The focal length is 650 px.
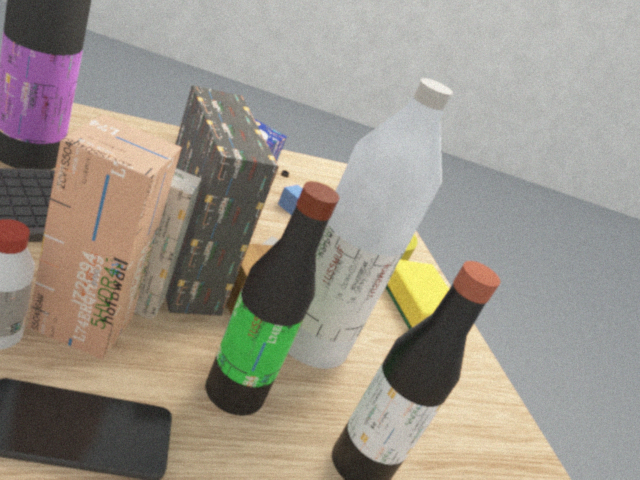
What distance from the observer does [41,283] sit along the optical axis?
21.93 inches

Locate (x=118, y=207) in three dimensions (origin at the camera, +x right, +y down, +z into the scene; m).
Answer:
(-0.160, -0.026, 0.507)

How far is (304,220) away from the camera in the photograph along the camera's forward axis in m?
0.505

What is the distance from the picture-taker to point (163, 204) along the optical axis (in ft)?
1.875

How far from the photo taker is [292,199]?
3.057 ft

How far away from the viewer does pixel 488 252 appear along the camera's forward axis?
2.541 metres

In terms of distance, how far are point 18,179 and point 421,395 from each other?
20.52 inches

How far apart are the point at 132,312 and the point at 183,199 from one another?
0.137 meters

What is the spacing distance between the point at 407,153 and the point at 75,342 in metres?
0.346

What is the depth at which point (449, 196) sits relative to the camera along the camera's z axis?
2.863m

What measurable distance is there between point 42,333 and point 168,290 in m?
0.141

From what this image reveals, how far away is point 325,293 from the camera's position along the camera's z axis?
64.5 cm

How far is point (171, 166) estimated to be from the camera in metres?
0.541

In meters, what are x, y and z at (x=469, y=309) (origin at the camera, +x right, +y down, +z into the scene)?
(0.112, 0.052, 0.493)

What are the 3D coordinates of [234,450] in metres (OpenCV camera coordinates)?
(-0.075, 0.184, 0.563)

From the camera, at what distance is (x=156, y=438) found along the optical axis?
0.532 metres
